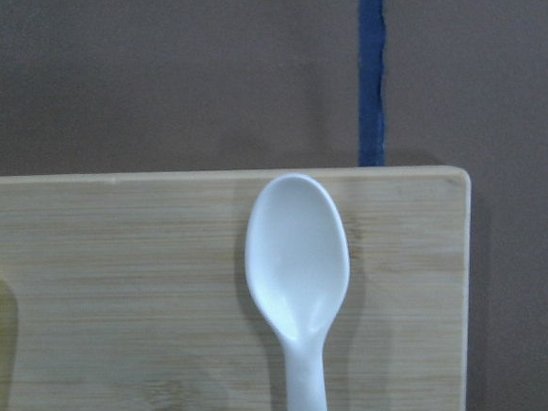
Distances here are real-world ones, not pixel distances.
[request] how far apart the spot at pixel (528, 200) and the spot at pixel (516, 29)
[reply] 6.1 cm
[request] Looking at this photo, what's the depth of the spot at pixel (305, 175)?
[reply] 14.1 cm
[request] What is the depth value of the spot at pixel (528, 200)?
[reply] 16.0 cm
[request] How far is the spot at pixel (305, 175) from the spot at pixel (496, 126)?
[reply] 7.5 cm
